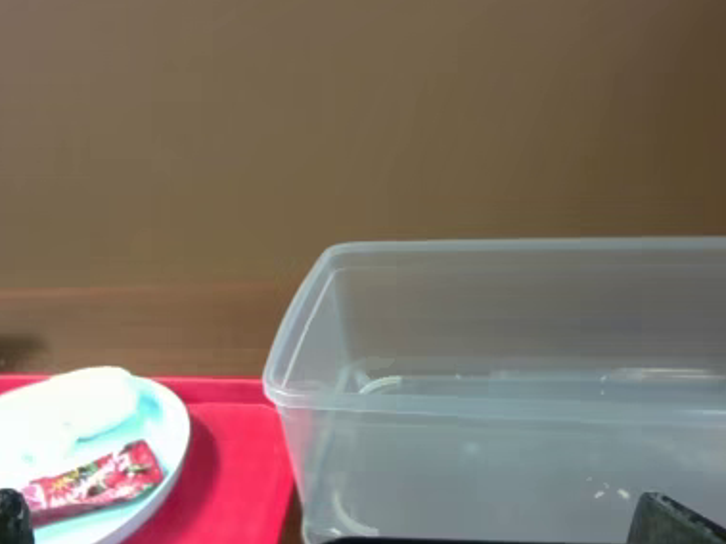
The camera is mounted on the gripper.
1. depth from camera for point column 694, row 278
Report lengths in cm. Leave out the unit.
39.5
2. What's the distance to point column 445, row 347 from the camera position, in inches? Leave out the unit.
17.4
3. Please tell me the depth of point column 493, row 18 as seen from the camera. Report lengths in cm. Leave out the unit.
53.0
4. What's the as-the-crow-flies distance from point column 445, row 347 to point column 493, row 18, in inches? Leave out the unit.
11.2
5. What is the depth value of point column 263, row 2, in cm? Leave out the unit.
53.6
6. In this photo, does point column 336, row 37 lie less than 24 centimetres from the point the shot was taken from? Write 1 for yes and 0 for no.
0
